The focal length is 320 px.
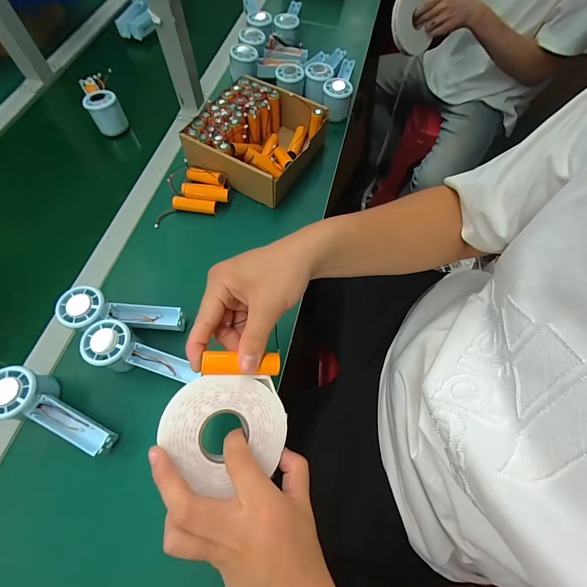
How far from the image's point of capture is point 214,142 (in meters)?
0.503

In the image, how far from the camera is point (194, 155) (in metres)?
0.529

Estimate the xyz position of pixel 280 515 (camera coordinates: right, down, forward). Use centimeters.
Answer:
(-1.0, 17.0, 24.4)

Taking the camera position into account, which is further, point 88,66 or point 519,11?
point 519,11

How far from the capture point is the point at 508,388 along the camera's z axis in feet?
0.986

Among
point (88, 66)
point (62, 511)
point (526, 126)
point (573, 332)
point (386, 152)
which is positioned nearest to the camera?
point (573, 332)

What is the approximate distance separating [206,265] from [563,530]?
1.659ft

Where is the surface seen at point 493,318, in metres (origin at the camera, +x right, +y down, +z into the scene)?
(0.232, 0.029, 0.368)

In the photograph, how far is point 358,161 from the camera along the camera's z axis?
1.335 meters

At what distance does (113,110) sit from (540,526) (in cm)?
78.4

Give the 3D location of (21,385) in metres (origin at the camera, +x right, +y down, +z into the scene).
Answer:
(-0.311, 0.106, 0.364)

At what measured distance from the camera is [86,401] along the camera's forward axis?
1.329 feet

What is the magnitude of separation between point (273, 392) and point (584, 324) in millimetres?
248

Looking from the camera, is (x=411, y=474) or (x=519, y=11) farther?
(x=519, y=11)

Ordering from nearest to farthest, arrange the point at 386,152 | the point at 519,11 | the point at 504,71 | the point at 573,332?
the point at 573,332 → the point at 519,11 → the point at 504,71 → the point at 386,152

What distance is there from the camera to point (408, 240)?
1.203 ft

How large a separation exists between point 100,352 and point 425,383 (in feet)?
1.247

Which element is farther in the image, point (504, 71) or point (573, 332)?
point (504, 71)

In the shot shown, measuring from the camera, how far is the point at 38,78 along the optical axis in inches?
25.90

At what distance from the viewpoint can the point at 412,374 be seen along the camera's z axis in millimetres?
389

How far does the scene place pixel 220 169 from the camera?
1.720 feet

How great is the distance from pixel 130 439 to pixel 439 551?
0.386 meters

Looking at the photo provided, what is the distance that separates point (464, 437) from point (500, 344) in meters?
0.106
